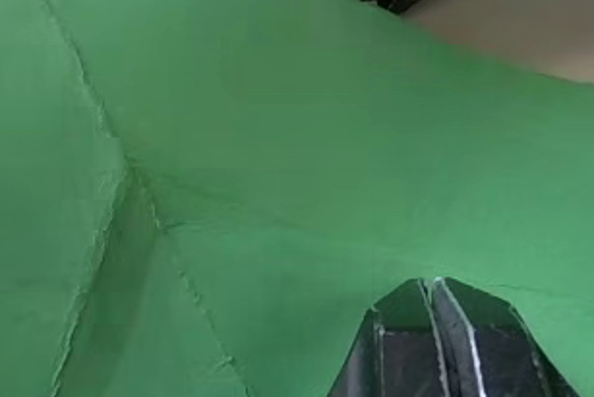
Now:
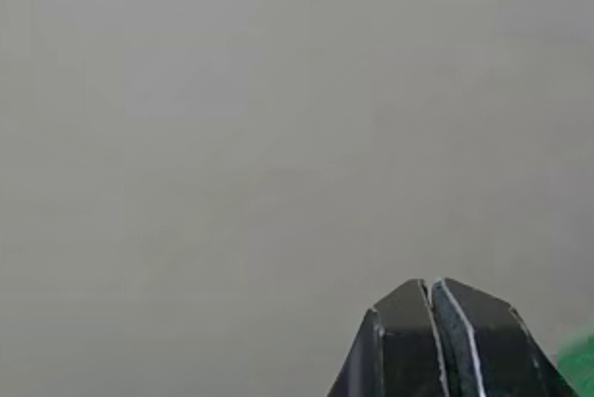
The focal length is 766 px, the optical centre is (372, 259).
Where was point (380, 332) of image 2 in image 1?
on the gripper
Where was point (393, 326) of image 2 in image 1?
on the gripper
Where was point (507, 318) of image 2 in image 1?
on the gripper
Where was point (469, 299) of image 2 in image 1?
on the gripper
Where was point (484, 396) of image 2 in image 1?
on the gripper
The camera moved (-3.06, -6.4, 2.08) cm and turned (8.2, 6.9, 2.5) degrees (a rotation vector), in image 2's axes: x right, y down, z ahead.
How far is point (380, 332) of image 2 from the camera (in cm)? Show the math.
Same point in image 1: it moves with the camera, so can't triangulate
Depth ~ 7.3 cm
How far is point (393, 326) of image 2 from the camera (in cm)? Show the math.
Same point in image 1: it moves with the camera, so can't triangulate
Depth ~ 7.5 cm
